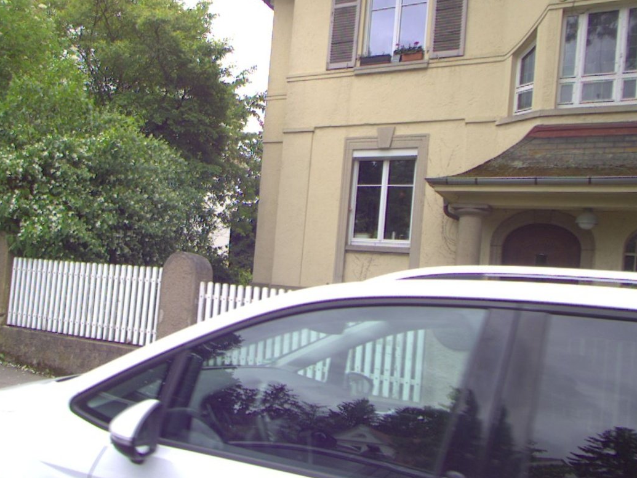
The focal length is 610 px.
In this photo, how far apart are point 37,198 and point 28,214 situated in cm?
40

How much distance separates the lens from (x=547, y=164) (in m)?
9.71

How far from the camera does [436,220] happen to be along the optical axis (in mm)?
11338

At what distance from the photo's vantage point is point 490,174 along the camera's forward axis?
31.9 feet

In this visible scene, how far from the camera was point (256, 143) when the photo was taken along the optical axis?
1695 centimetres

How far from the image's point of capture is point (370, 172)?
14.4 m

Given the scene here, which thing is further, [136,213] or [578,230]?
[578,230]

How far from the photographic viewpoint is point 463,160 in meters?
11.3

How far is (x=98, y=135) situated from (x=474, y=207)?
222 inches

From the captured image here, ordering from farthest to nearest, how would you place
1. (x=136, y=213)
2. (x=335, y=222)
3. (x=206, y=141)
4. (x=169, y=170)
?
1. (x=206, y=141)
2. (x=335, y=222)
3. (x=169, y=170)
4. (x=136, y=213)

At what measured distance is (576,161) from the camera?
965cm

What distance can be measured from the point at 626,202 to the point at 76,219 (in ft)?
24.2

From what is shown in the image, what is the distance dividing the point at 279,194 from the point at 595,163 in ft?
20.9

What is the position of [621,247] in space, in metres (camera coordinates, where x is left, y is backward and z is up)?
(-4.47, -9.84, -0.15)

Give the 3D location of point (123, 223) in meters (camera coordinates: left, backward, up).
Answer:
(2.55, -7.67, 0.20)

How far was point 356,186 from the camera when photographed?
12155 mm

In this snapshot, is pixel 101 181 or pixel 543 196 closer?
pixel 101 181

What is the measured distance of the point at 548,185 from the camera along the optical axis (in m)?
9.14

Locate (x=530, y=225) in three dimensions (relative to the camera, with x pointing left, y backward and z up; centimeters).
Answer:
(-337, -1044, 19)

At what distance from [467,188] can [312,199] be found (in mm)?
3597

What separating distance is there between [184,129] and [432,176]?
4808 mm

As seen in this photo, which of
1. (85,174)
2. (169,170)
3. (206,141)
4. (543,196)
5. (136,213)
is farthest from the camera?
(206,141)
